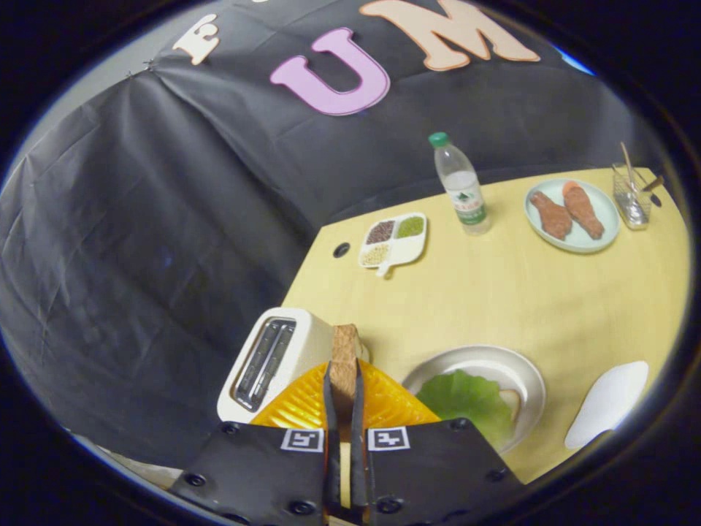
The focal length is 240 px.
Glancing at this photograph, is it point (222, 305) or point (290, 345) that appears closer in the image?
point (290, 345)

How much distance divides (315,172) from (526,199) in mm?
585

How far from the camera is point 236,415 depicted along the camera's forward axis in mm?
204

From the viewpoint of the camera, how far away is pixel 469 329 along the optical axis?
1.032 feet

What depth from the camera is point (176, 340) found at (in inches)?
22.18

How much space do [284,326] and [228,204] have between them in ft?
2.065

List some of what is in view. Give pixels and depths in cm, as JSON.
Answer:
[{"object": "green leaf", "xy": [464, 400], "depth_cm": 21.7}, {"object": "round plate", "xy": [515, 369], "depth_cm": 22.1}, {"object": "white toaster", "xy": [271, 361], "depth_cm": 26.0}]

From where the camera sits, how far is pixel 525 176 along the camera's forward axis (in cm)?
46.5

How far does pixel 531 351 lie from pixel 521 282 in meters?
0.130

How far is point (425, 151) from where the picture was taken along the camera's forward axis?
1.729 feet

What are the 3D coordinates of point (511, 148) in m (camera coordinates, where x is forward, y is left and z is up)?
(0.418, -0.391, 0.324)

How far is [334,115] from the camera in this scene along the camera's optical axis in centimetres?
50.2

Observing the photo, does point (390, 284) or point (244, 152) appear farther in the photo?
point (244, 152)

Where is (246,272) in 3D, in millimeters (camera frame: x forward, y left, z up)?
(775, 360, -37)

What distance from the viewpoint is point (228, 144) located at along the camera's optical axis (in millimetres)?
645

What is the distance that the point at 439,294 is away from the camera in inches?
15.35

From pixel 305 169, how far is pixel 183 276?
54.5cm

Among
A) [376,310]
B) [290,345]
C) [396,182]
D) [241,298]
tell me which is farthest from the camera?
[241,298]
